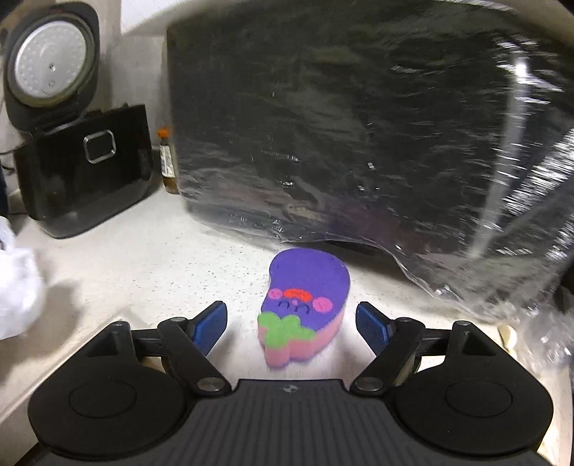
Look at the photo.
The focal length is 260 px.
Query: What's the depth to point (342, 106)? Tell me briefly.
Result: About 6.9 inches from the camera.
Query: Estimate the camera's range to point (196, 179). Tell me briefly.
Result: Maybe 12.0 inches.
Query: Depth to point (285, 116), please. Tell me briefly.
Result: I'd say 8.2 inches.
Query: How much distance separates the camera from point (310, 145)? Tell me briefly.
Result: 8.3 inches from the camera.
Query: Point (199, 392) or point (453, 99): which one is farther away from the camera? Tell me briefly.
Result: Point (453, 99) is the more distant one.
Query: Tell me the distance between the camera and point (211, 241). Tell me briefly.
Result: The camera is 12.7 inches from point (211, 241).
